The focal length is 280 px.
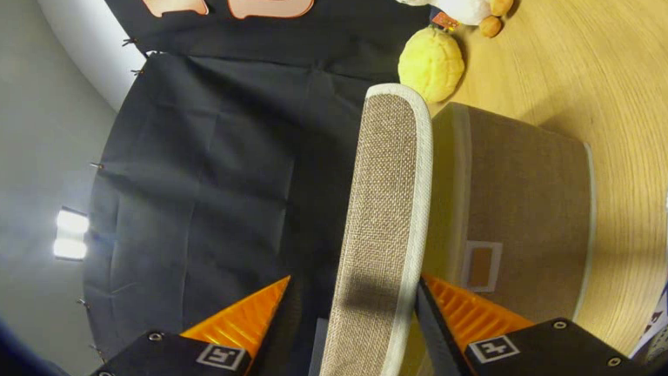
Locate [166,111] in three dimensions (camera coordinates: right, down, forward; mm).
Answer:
(-737, -356, 1050)

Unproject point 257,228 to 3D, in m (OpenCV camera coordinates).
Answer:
(-0.279, 0.172, 1.006)

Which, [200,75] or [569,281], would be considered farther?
[200,75]

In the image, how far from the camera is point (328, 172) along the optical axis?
3.557ft

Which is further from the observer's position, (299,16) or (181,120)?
(181,120)

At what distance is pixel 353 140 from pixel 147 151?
0.868 m

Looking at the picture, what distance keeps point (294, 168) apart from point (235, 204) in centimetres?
27.4

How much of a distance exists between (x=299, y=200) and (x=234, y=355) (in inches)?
38.71

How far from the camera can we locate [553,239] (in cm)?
16.4

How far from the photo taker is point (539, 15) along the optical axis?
23.9cm

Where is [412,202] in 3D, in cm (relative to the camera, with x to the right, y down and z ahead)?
(3.6, 0.8, 12.6)

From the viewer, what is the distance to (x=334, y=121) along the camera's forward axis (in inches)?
43.06

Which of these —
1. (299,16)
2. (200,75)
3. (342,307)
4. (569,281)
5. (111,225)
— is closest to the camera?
(342,307)

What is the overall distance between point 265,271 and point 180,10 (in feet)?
3.825

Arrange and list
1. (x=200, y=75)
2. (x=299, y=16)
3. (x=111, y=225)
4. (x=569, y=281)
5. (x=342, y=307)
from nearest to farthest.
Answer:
(x=342, y=307) → (x=569, y=281) → (x=299, y=16) → (x=111, y=225) → (x=200, y=75)

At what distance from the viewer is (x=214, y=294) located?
92.9 centimetres

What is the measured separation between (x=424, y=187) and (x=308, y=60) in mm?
1144

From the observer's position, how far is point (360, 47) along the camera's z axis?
93.9 cm

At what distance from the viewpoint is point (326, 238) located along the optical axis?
103.3 centimetres

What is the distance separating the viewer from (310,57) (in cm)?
106.1

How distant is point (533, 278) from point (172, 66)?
4.893 feet

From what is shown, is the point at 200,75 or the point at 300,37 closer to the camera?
the point at 300,37

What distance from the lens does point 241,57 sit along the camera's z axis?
1095mm
